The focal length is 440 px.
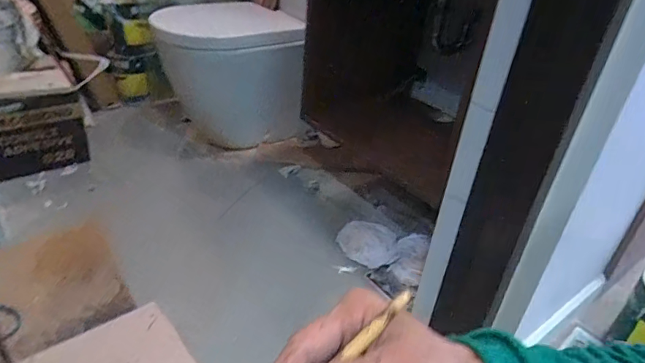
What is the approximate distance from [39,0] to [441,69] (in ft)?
4.221

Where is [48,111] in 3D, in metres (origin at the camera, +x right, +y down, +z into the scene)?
(-0.793, -0.203, 1.271)

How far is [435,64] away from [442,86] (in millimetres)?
138

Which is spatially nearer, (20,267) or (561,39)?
(561,39)

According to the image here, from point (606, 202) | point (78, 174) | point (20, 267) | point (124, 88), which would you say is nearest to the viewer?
point (20, 267)

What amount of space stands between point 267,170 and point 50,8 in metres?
0.898

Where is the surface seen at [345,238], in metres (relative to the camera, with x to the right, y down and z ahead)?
(0.065, 0.159, 1.258)

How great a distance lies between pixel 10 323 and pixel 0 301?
0.235 feet

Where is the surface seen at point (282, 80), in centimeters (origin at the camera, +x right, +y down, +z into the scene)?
(-13.0, -33.0, 144.6)

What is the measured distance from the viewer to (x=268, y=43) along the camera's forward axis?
1.321 meters

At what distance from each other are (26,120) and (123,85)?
546 mm

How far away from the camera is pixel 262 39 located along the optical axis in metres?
1.320

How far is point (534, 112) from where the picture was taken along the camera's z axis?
80.7 cm

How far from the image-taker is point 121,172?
135.2cm

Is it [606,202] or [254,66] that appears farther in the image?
[254,66]

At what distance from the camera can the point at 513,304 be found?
106.5cm

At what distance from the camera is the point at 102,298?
3.220 ft

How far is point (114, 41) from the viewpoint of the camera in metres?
1.661

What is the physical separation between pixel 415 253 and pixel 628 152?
0.548 meters

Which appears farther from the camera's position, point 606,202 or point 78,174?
point 78,174

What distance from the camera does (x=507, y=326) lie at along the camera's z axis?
1.053 m

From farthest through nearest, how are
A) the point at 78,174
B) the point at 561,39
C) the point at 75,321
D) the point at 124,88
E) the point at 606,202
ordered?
the point at 124,88
the point at 78,174
the point at 606,202
the point at 75,321
the point at 561,39

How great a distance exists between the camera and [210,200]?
1.424m
